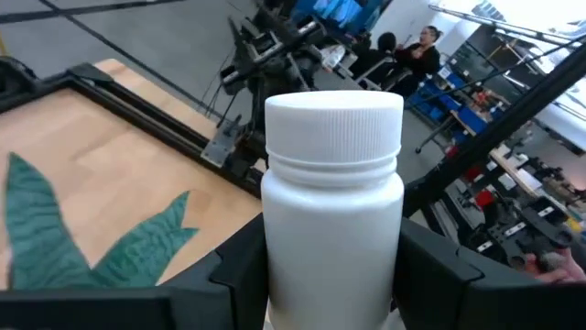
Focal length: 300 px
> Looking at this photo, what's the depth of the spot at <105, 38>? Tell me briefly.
Approximately 7.1 ft.
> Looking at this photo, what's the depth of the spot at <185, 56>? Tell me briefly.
Approximately 8.8 ft.
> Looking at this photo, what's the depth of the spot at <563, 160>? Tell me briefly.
Approximately 14.4 ft.
